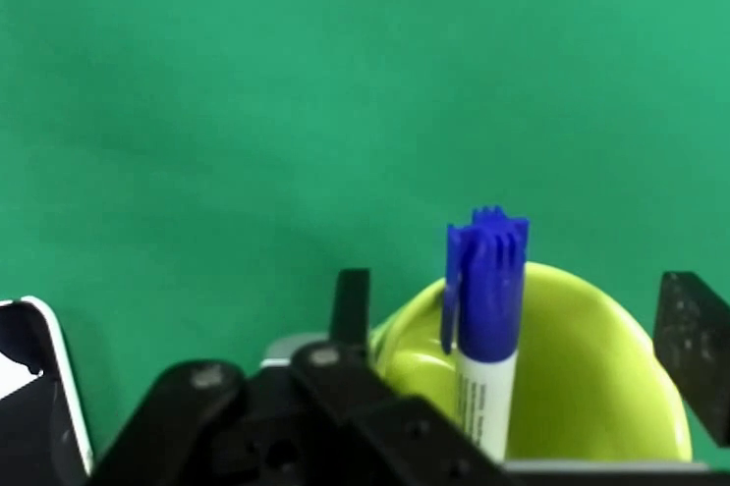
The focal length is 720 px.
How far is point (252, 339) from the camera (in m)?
0.252
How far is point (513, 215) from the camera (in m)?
0.306
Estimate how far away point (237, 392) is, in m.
0.112
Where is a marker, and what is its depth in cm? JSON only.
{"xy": [483, 292], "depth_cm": 16.8}
